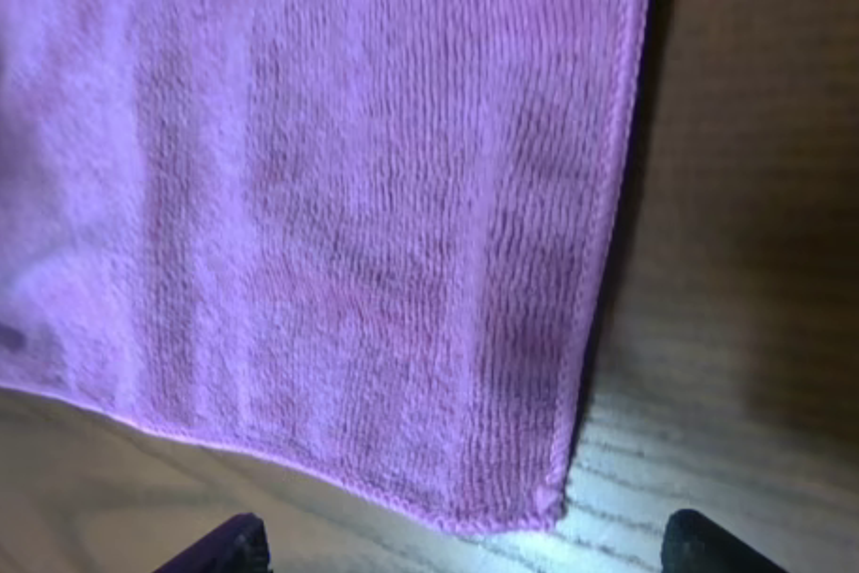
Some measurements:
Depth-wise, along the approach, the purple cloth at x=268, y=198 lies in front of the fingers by 9.8 centimeters.
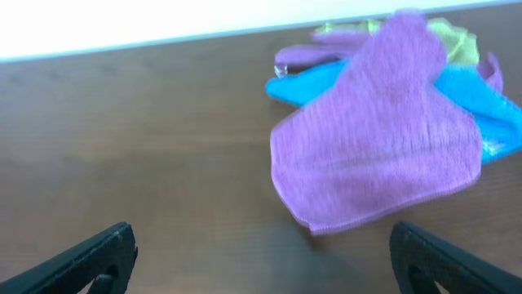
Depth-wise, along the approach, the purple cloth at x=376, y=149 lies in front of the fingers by 15.4 centimeters.
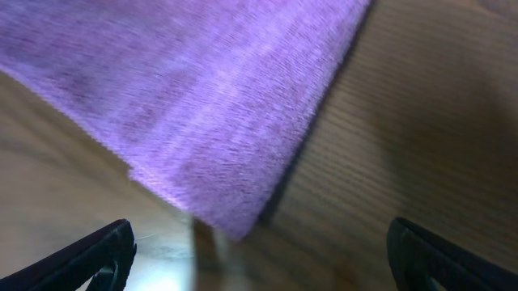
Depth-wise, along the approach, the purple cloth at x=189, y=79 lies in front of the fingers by 7.2 centimeters.
